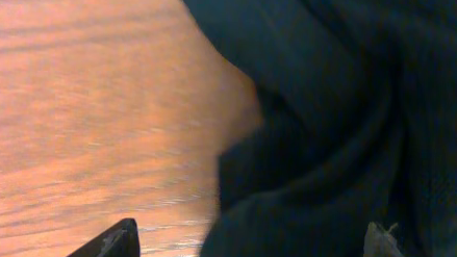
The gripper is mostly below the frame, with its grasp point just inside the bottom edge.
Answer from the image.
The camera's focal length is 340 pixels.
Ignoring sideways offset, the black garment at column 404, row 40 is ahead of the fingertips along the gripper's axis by 77 millimeters.
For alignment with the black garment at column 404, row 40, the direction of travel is right.
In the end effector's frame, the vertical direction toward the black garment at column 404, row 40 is up.
